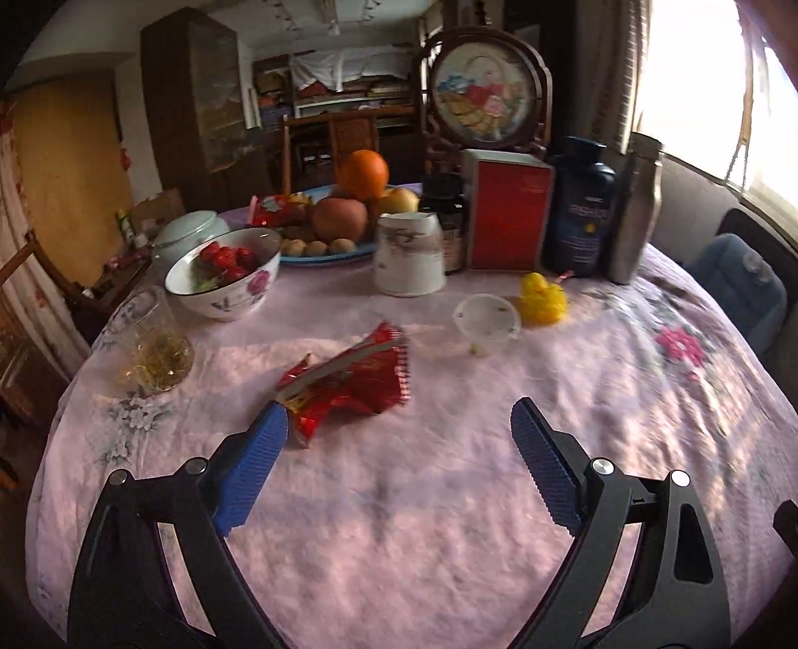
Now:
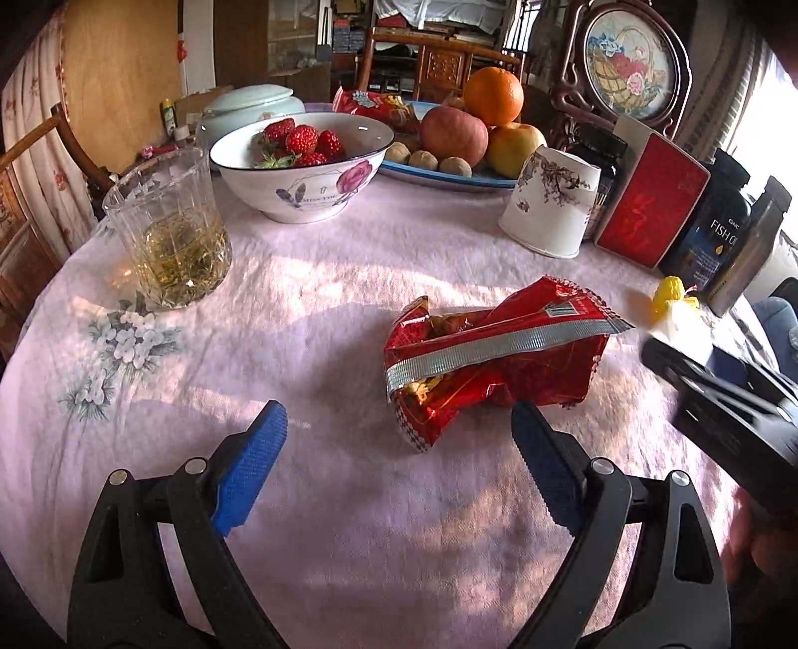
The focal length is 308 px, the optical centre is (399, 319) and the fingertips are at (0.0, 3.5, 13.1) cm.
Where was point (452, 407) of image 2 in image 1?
[314, 413]
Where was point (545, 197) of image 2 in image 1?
[393, 255]
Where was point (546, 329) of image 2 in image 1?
[350, 357]
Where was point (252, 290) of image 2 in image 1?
[210, 371]
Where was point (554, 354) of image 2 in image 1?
[378, 371]
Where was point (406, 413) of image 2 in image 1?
[292, 422]
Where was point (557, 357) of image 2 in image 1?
[380, 373]
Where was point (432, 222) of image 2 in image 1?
[321, 297]
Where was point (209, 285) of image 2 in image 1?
[183, 372]
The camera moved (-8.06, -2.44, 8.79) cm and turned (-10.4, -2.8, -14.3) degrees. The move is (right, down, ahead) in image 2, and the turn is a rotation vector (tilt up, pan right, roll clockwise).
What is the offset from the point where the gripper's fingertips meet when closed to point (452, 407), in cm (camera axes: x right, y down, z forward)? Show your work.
Same point in image 1: (314, 413)
Lens distortion: too large to triangulate
Depth ≈ 12.3 cm
Right of the camera = (x − centre x) × depth / focal length = (452 − 399) × 12.3 / 308 = 2.1 cm
Down from the camera = (y − centre y) × depth / focal length = (407 − 319) × 12.3 / 308 = 3.5 cm
From the fingertips = (right, down, depth) − fingertips = (2.1, 3.5, 12.3) − (0.0, 3.5, 13.1) = (2.1, 0.0, -0.8) cm
Is that point where the fingertips would close? maybe
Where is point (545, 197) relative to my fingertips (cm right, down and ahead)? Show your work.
Same point in image 1: (393, 255)
Lens distortion: too large to triangulate
Depth ≈ 20.6 cm
Right of the camera ≈ 11.3 cm
Down from the camera ≈ -9.4 cm
From the fingertips = (right, down, depth) − fingertips = (11.3, -9.4, 20.6) − (0.0, 3.5, 13.1) = (11.3, -12.9, 7.5) cm
Is that point where the fingertips would close? no
